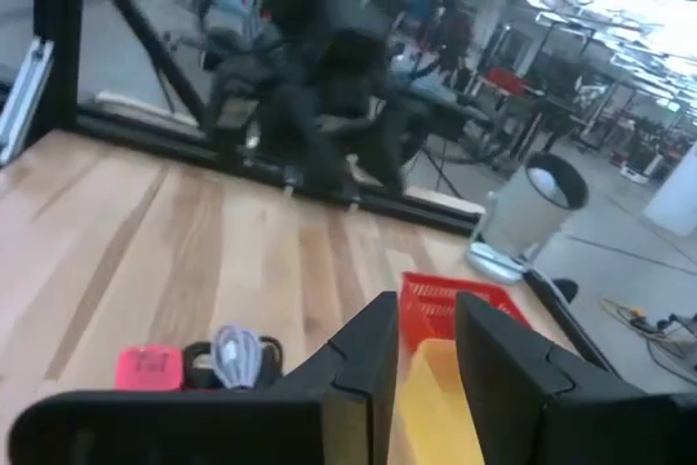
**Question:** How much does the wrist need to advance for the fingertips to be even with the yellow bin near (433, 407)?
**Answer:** about 166 millimeters

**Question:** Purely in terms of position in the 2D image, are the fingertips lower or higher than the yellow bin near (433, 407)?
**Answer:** higher

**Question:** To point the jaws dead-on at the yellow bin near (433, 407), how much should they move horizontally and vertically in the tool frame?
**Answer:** right 24 millimeters, down 188 millimeters

